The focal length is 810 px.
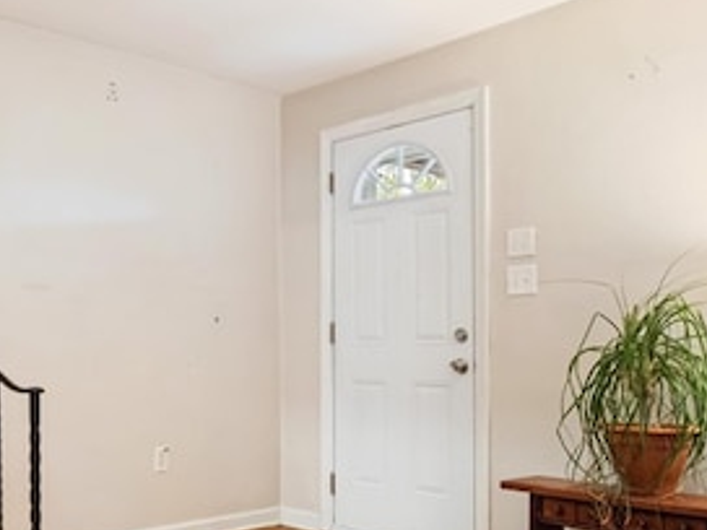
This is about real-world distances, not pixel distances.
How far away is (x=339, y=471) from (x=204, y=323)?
42.0 inches

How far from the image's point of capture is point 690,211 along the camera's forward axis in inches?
134

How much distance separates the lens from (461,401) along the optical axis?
3850 millimetres

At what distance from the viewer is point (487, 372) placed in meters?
3.78

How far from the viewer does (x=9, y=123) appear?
136 inches

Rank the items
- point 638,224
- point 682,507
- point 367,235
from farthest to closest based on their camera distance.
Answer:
point 367,235
point 638,224
point 682,507

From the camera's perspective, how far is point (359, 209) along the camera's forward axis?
14.2 feet

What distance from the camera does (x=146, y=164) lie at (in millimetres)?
4034

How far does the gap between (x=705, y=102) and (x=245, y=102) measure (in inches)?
88.2

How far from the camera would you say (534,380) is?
3.67 m

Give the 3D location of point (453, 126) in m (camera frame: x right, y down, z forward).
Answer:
(0.42, -0.63, 4.01)

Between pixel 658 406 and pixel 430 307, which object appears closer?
pixel 658 406

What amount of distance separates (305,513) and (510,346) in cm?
153

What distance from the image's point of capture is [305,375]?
178 inches

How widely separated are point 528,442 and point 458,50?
71.7 inches

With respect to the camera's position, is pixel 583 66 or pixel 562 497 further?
pixel 583 66

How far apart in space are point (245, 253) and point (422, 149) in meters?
1.10

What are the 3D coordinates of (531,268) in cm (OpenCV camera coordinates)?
(73, 3, 374)

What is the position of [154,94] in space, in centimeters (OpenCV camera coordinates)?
(-102, -86, 410)

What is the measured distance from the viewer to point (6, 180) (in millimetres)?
3416

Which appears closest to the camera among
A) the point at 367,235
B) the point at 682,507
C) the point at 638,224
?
the point at 682,507

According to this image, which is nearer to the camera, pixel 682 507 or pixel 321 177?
pixel 682 507

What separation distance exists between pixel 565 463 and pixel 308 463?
1.47 m
